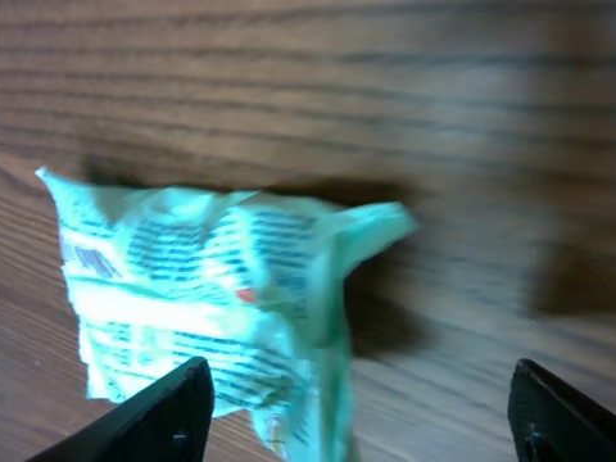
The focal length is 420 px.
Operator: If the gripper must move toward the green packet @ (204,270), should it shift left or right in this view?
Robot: left
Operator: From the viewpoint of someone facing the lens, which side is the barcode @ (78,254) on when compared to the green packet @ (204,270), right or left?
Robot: right
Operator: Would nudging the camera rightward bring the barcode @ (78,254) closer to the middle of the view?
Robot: no
